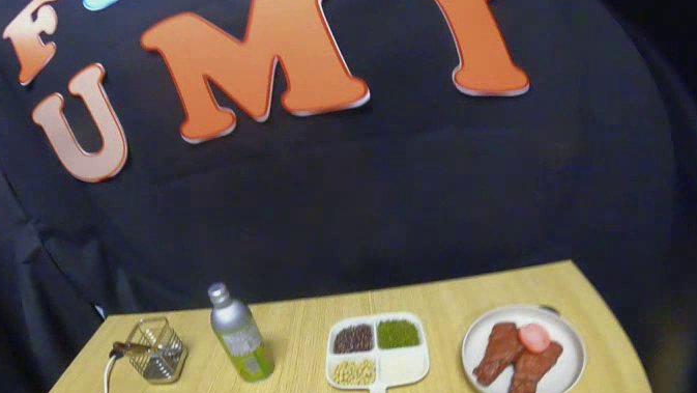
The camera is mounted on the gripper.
Question: How much depth separates the spot at [209, 346] from the spot at [540, 265]?
A. 2.8 in
B. 6.8 in
C. 4.3 in
Answer: C.

Question: How much depth separates the spot at [258, 34] from the spot at [272, 320]?
A. 1.0 in
B. 0.6 in
C. 1.9 in
D. 3.6 in
Answer: D.

Question: How much depth separates the spot at [379, 46] from the spot at [374, 256]?
A. 3.3 in
B. 6.5 in
Answer: B.

Question: How much depth separates the silver cap @ [219, 292] from the spot at [31, 262]?
A. 21.8 in
B. 11.2 in
Answer: B.

